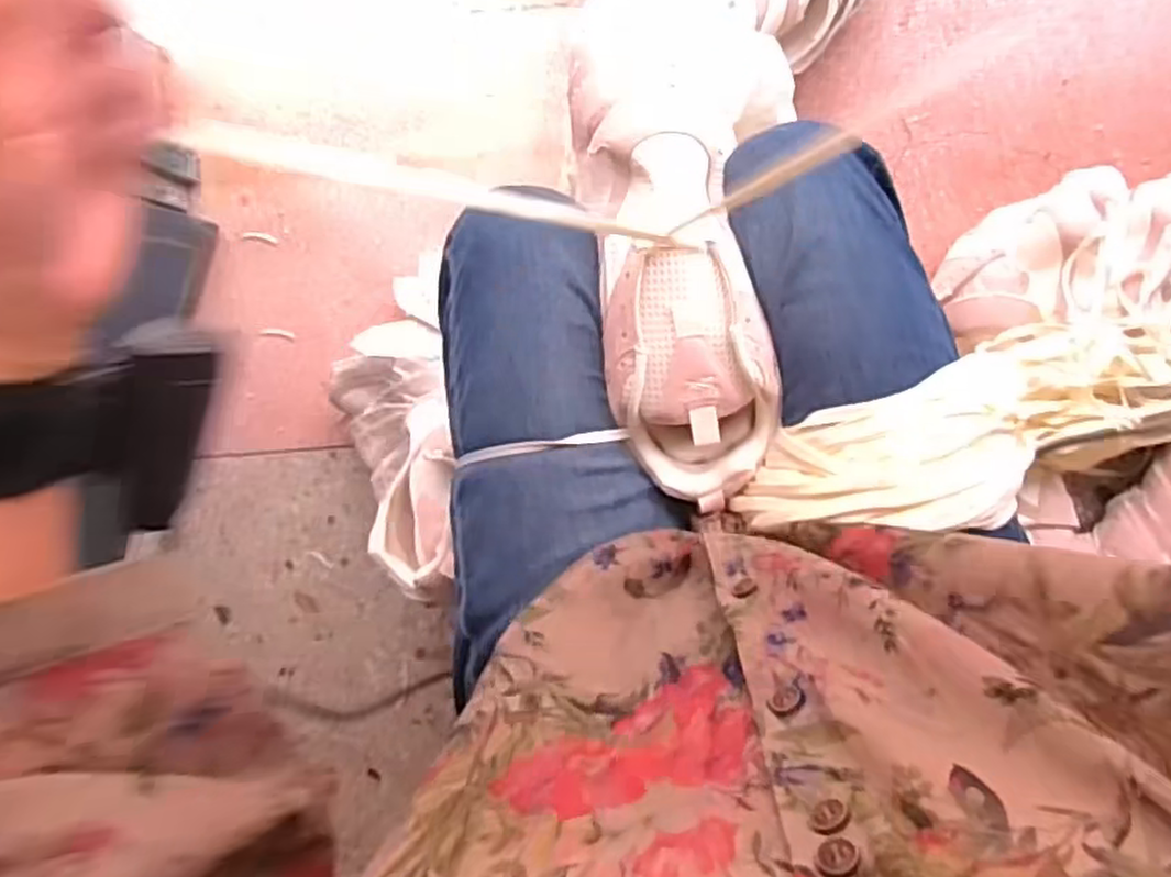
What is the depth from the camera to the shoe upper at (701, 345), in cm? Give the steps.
Opposite edges: (634, 148), (725, 504)
Real span parallel to the image plane ≈ 22.1 cm
Span in the image = √((725 − 634)² + (504 − 148)²) = 367 px
Focal length ≈ 800 px
Distance = focal length × real span ÷ span in the image = 800 × 22.1 ÷ 367 = 48.2 cm
